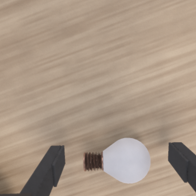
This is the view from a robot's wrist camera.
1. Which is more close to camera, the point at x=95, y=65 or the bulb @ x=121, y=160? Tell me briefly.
For the point at x=95, y=65 versus the bulb @ x=121, y=160, closer to the camera is the bulb @ x=121, y=160.
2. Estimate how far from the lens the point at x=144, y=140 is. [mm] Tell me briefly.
The point at x=144, y=140 appears at a camera distance of 145 mm.
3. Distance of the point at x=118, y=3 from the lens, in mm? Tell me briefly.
From where the picture was taken, the point at x=118, y=3 is about 133 mm away.
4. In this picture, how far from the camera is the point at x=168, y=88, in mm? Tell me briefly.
The point at x=168, y=88 has a depth from the camera of 139 mm.
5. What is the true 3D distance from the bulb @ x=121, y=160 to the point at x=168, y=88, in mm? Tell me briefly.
The distance separating the bulb @ x=121, y=160 and the point at x=168, y=88 is roughly 67 mm.
